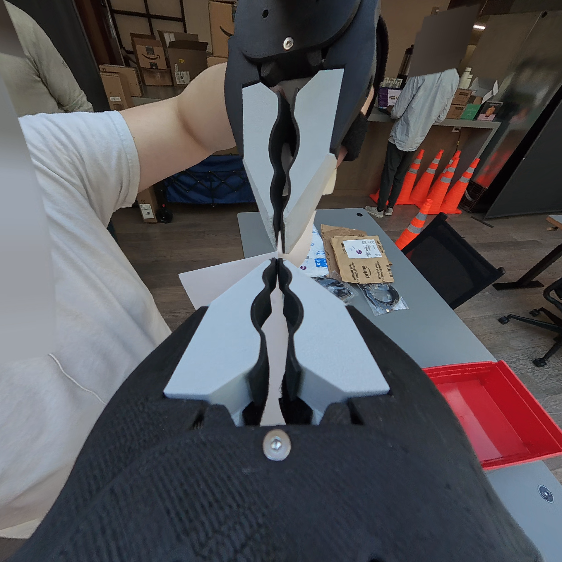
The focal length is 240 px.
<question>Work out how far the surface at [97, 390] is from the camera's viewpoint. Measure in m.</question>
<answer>0.298 m</answer>
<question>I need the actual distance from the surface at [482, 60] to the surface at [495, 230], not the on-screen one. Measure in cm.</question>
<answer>224.0 cm</answer>
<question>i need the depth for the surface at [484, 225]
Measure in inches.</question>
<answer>127.8 in</answer>
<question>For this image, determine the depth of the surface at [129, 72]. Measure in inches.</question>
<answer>77.7 in</answer>
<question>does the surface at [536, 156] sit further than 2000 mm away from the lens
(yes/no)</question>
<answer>yes</answer>
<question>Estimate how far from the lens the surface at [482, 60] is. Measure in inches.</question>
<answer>122.5 in</answer>
